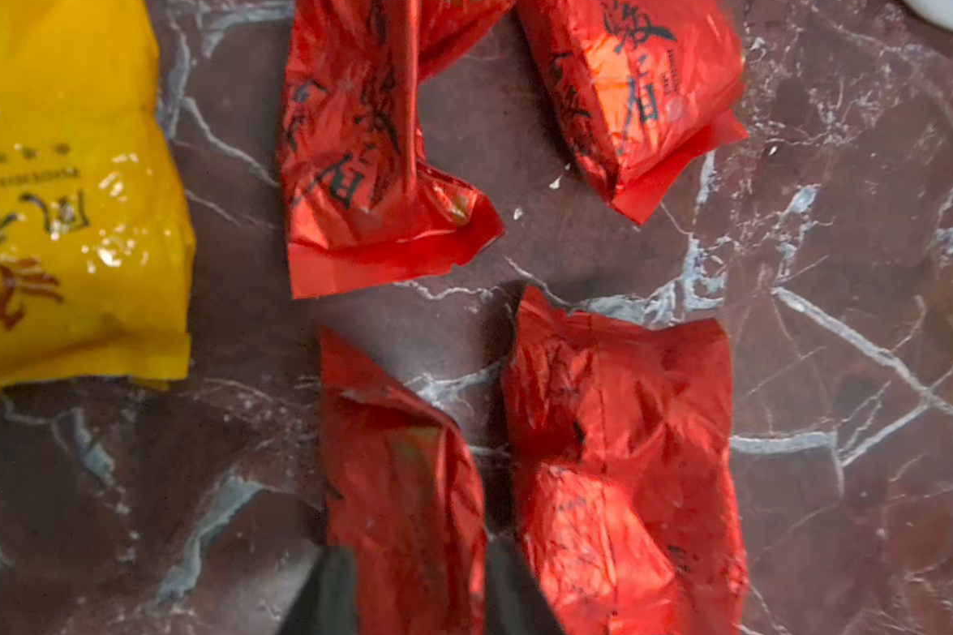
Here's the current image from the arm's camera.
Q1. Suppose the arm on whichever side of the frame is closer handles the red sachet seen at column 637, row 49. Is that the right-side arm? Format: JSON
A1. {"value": "yes"}

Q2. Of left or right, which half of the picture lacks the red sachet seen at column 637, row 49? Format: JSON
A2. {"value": "left"}

